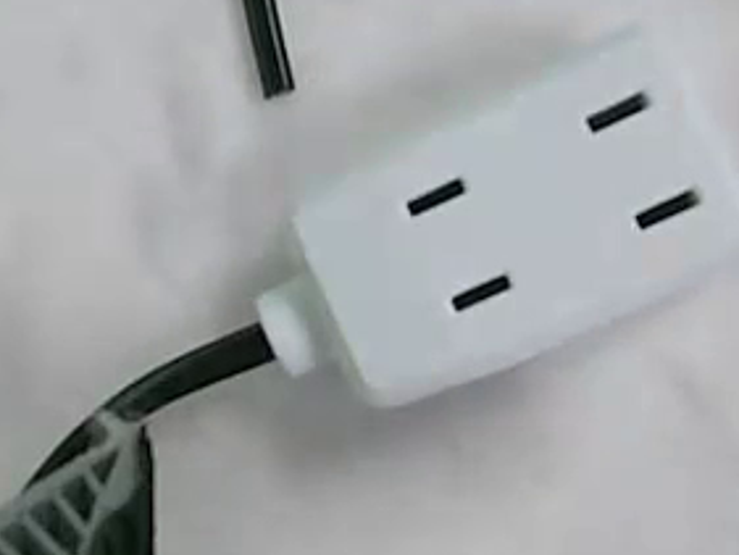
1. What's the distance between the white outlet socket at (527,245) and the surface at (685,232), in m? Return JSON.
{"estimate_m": 0.016}
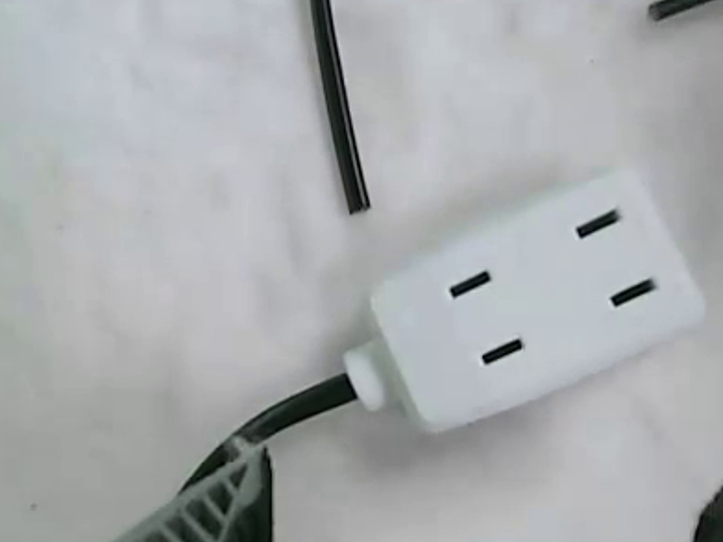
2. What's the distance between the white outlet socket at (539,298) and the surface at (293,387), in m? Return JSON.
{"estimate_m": 0.048}
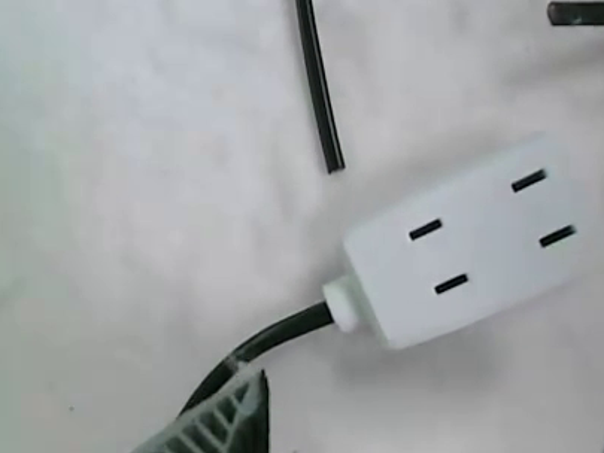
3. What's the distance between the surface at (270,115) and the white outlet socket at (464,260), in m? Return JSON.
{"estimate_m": 0.058}
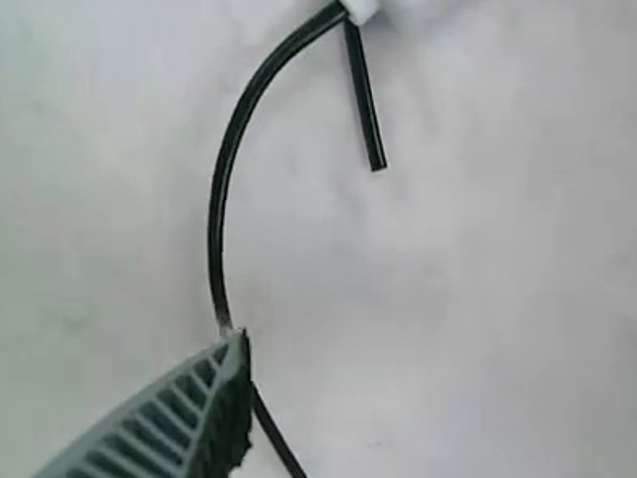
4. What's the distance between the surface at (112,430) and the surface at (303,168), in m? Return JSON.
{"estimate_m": 0.100}
